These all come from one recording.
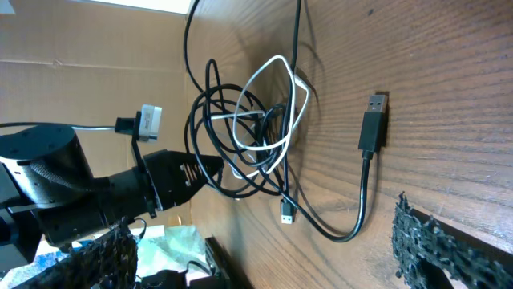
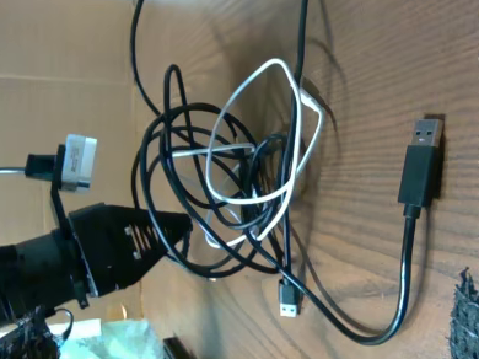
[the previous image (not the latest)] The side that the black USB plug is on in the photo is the right.
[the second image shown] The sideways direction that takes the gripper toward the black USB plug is right.
